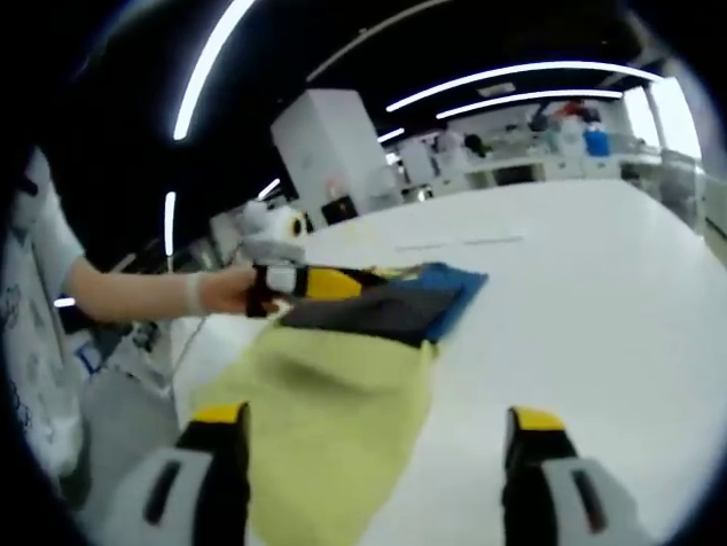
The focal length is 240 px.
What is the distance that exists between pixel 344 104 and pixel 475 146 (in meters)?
3.053

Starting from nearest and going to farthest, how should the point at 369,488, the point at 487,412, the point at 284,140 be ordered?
the point at 369,488, the point at 487,412, the point at 284,140

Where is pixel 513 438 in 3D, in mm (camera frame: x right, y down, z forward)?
(60, 65, 65)

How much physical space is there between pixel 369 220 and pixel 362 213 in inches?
72.74

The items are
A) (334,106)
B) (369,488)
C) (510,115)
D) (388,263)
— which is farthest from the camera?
(510,115)

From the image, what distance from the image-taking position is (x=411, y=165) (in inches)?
93.94

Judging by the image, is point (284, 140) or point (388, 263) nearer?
point (388, 263)

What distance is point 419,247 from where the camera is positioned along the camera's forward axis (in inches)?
20.57

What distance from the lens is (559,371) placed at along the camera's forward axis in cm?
13.1

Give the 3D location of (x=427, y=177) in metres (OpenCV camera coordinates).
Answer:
(0.664, -1.034, 2.364)

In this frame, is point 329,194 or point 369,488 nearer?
point 369,488

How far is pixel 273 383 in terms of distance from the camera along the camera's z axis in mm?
269

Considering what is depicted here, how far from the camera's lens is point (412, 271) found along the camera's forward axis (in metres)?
0.403

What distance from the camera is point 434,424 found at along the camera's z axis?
0.148 metres

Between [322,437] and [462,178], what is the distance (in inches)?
95.23

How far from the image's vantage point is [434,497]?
0.309 ft

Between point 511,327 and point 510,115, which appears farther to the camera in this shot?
point 510,115

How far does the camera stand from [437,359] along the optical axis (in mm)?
210

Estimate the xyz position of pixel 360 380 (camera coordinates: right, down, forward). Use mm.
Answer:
(-3, 106, 223)

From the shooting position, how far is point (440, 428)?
0.467ft

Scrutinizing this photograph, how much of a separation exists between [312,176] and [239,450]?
133.08 inches

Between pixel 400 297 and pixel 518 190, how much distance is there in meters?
0.713

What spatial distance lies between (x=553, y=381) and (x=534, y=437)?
0.363ft
